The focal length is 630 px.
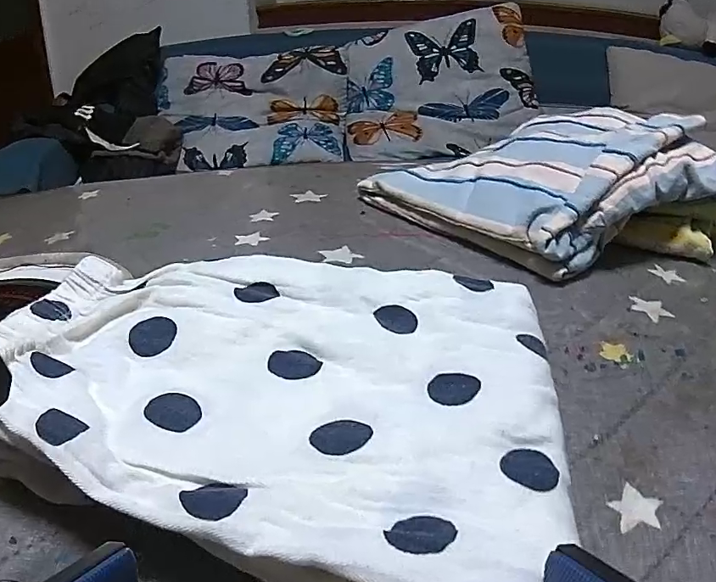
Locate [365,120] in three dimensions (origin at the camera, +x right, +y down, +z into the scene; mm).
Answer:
(23, -514, 1836)

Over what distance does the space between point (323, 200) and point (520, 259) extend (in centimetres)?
18.7

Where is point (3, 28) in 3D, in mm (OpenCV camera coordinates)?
(-1418, -1144, 2136)

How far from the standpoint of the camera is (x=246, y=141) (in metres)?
1.782

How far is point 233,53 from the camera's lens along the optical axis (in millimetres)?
1893

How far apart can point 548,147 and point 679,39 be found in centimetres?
193.3

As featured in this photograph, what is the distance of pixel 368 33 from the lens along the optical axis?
1879 millimetres

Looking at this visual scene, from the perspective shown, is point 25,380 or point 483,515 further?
point 25,380

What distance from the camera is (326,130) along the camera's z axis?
5.968 ft

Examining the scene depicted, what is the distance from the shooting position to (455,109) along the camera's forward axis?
1.824 meters

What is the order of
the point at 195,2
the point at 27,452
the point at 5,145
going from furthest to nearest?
the point at 195,2, the point at 5,145, the point at 27,452

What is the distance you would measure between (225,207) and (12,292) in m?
0.184

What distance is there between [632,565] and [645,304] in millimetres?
195

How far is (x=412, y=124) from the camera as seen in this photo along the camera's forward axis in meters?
1.816

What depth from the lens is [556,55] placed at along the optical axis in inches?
73.08

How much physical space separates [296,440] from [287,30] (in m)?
1.966

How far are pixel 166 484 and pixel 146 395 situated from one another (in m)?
0.049

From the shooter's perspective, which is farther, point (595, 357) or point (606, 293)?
point (606, 293)

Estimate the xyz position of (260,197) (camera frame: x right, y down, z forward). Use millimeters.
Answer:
(-81, -80, 523)

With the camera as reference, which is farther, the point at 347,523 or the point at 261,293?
the point at 261,293

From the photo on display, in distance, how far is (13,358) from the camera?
226 mm

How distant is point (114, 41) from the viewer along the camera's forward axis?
206.6cm

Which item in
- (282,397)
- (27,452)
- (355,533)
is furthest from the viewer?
(282,397)
